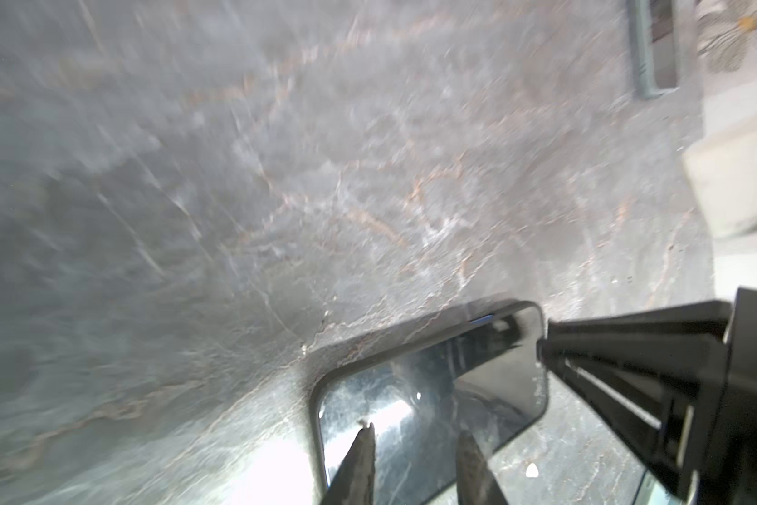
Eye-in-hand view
Q1. The phone at 465,379, left or right of the fingertips, and how much?
A1. right by 2.9 centimeters

Q2. i need the depth for the phone at 465,379
A2. approx. 16.9 centimeters

